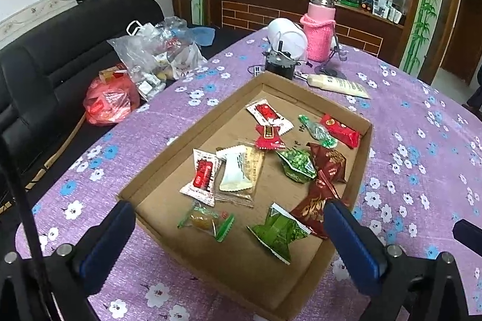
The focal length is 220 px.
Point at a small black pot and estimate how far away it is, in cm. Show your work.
Location: (278, 65)
Edges: (265, 57), (295, 69)
Size in the image = √((295 − 265)² + (69 − 57)²) = 32 px
Real size ≈ 5.8 cm
Distance = focal length × real size ÷ size in the image = 220 × 5.8 ÷ 32 = 39.9 cm
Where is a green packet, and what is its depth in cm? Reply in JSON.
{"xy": [276, 233], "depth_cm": 18.1}
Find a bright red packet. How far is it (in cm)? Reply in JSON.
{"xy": [340, 125], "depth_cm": 30.4}
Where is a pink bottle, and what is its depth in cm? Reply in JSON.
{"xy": [318, 35], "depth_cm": 45.4}
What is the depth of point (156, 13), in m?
1.179
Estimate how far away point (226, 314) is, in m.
0.155
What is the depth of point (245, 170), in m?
0.245
